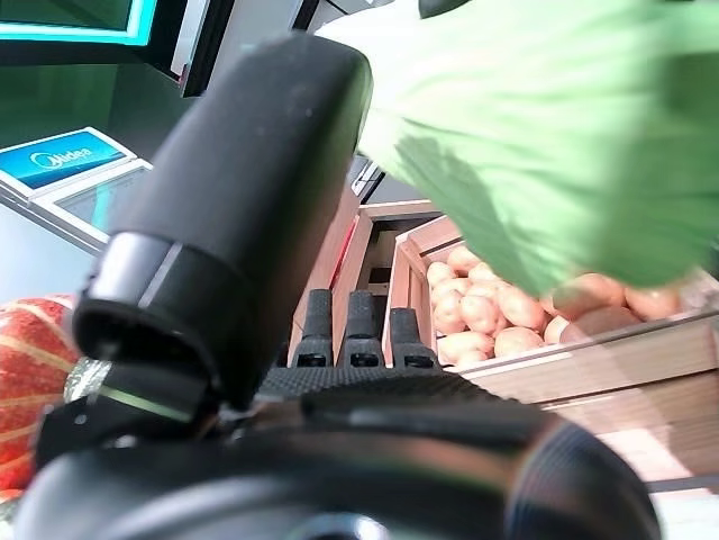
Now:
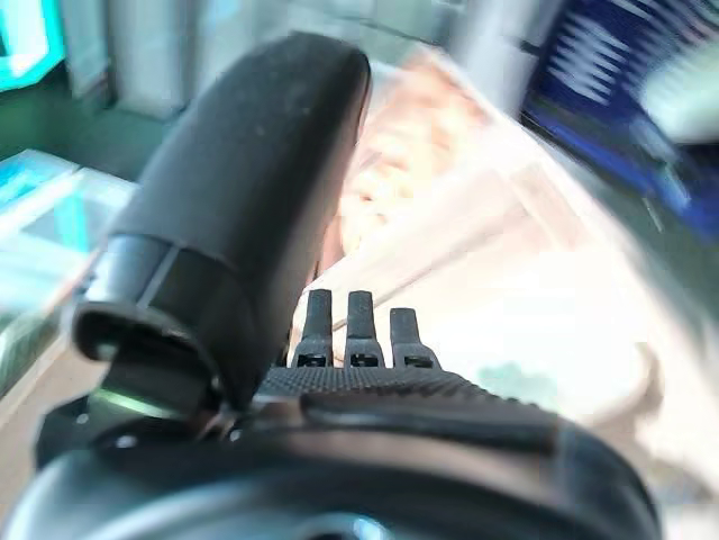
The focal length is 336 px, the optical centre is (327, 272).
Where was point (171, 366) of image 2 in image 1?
on the gripper
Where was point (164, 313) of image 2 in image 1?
on the gripper
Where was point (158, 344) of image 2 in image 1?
on the gripper
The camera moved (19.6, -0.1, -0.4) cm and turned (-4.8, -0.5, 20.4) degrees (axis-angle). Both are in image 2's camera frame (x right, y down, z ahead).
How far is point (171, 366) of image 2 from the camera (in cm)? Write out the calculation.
In image 1: it moves with the camera, so can't triangulate
Depth by eye ≈ 5.5 cm
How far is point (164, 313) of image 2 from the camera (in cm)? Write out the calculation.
In image 1: it moves with the camera, so can't triangulate
Depth by eye ≈ 5.0 cm
